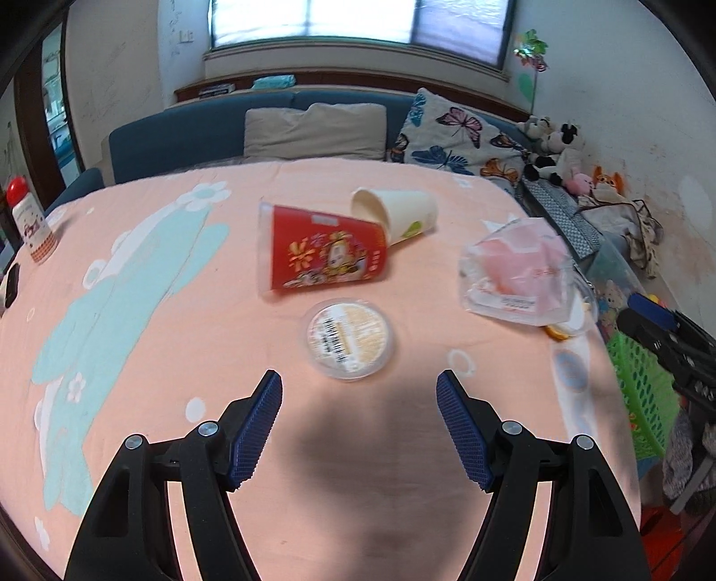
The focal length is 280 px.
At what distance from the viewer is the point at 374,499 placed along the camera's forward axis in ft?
0.512

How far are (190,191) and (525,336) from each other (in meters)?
0.533

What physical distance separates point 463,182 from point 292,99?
0.913 m

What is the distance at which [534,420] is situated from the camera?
0.196 meters

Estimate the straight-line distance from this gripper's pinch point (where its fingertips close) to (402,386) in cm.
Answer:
9.6

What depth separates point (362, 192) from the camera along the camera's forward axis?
0.287 m

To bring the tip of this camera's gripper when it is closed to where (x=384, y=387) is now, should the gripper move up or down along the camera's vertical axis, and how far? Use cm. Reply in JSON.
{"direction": "down", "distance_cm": 3.2}

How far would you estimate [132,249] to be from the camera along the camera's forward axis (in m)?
0.289

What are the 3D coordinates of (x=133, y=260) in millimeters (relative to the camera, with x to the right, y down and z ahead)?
(-299, -58, 276)

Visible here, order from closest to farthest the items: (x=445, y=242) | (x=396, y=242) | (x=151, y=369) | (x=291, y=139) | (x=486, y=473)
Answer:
1. (x=486, y=473)
2. (x=151, y=369)
3. (x=396, y=242)
4. (x=445, y=242)
5. (x=291, y=139)

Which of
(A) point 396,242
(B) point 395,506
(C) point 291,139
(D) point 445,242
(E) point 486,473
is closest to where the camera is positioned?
(E) point 486,473

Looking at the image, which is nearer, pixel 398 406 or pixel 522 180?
pixel 398 406

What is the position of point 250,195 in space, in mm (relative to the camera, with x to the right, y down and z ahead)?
(-161, -165, 373)

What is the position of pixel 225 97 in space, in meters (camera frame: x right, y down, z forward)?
(-0.590, -0.931, 0.870)

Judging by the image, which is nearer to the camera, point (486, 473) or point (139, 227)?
point (486, 473)

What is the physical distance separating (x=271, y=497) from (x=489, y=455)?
0.518 feet

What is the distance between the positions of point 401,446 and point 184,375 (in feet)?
0.614

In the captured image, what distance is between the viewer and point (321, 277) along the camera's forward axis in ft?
0.781

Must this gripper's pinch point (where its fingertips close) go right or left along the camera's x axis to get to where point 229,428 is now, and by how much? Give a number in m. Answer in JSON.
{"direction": "left", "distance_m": 0.040}

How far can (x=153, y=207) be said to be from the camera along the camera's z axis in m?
0.352

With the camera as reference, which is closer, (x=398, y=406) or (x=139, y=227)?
(x=398, y=406)

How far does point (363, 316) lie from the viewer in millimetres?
210

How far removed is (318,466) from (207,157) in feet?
4.256

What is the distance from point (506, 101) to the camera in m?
1.286

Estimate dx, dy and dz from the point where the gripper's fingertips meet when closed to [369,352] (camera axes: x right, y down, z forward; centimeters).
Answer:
(0.9, 0.0, 6.5)

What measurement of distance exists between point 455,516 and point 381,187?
1.420 ft

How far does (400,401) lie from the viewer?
20.5 centimetres
